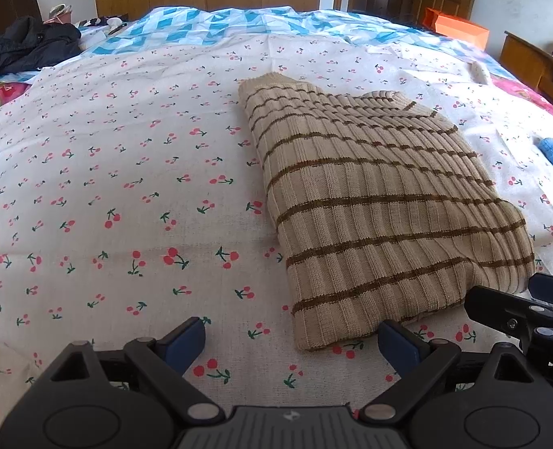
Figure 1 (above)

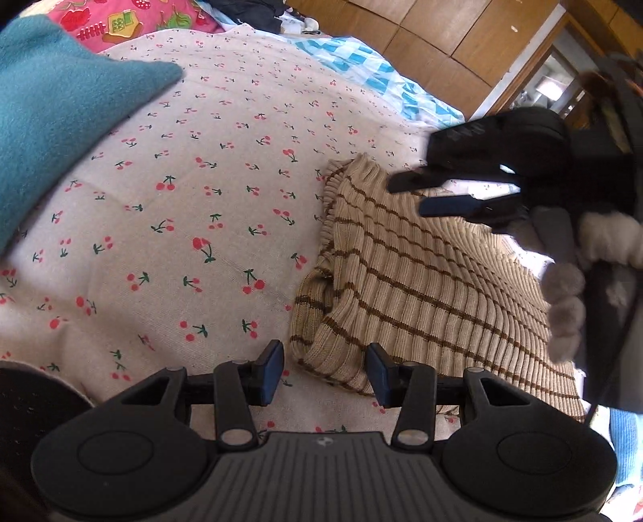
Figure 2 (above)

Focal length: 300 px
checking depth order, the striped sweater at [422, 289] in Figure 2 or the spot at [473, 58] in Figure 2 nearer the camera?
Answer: That would be the striped sweater at [422, 289] in Figure 2.
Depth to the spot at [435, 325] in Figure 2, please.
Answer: Looks like 192 millimetres.
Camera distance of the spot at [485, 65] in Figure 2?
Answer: Close to 1540 millimetres.
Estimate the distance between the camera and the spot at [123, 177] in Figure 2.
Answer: That's 171 millimetres.
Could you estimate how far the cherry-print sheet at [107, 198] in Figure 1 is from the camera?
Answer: Its depth is about 226 millimetres.
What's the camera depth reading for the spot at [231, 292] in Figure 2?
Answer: 162 millimetres from the camera.
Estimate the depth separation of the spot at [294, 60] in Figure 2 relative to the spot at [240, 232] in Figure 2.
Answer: 280 millimetres.
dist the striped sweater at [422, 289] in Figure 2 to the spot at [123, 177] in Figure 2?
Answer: They're about 231 millimetres apart.
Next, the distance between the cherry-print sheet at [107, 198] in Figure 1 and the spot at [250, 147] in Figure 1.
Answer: About 135 millimetres, straight-line.
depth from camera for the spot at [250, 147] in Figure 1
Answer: Its depth is about 268 millimetres.
